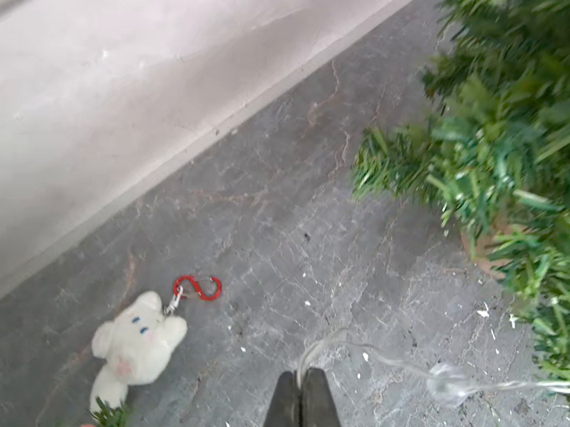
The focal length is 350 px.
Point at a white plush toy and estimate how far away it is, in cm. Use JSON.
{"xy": [136, 342], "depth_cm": 31.5}
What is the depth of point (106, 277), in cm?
39.2
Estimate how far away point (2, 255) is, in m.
0.42
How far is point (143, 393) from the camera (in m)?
0.33
